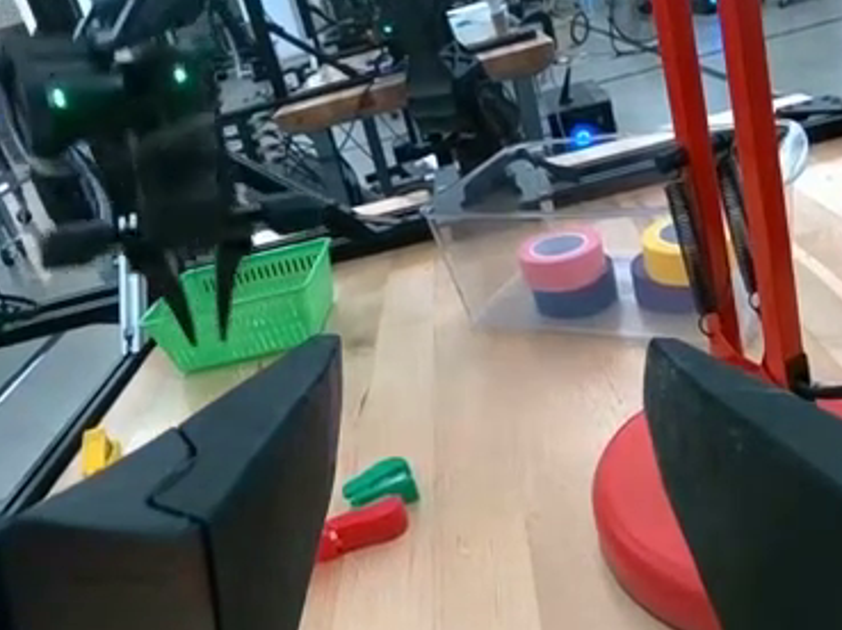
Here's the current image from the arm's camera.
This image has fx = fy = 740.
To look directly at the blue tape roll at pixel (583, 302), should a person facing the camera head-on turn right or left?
left

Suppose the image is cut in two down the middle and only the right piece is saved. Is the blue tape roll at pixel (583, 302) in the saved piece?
yes

